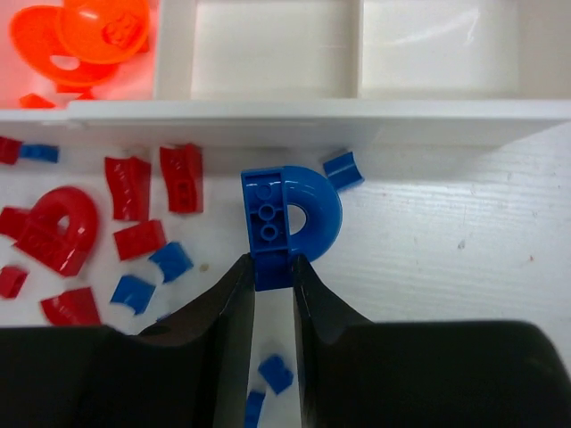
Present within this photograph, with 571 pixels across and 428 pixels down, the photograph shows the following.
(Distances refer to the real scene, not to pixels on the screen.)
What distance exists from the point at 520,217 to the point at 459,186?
0.105 feet

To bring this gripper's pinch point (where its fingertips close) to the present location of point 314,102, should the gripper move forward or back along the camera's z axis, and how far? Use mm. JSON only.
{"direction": "back", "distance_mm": 29}

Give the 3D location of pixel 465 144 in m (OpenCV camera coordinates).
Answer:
(0.084, -0.034, 0.165)

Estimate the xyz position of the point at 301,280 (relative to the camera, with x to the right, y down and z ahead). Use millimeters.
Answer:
(4, 20, 110)

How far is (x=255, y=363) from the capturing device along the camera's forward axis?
17.8 centimetres

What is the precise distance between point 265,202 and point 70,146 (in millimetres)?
135

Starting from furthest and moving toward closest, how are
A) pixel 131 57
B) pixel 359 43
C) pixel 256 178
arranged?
1. pixel 131 57
2. pixel 359 43
3. pixel 256 178

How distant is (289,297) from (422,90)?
0.407ft

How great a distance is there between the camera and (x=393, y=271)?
0.174 meters

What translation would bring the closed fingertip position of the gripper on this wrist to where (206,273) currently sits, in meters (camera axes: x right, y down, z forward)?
(-0.037, 0.010, 0.034)

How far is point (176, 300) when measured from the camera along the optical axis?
0.604 ft

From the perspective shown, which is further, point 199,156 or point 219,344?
point 199,156

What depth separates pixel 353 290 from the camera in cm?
17.5

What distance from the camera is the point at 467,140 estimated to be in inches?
6.08

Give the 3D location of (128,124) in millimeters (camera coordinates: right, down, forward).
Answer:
(-60, -35, 133)

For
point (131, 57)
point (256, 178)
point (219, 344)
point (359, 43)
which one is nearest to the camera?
point (219, 344)

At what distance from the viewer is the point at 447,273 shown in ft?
0.562

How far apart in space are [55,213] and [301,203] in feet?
0.453

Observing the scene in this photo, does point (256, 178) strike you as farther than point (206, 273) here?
No

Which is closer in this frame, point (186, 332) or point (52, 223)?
point (186, 332)

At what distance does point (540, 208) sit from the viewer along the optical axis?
16.9 cm

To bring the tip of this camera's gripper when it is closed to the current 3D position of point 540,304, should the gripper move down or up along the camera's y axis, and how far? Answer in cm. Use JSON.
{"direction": "down", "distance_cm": 2.3}

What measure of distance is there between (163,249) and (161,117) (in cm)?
7.5

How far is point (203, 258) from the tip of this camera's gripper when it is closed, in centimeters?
5.2

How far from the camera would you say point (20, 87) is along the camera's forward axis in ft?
0.633

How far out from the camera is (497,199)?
0.172 m

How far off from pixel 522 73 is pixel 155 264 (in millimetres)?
208
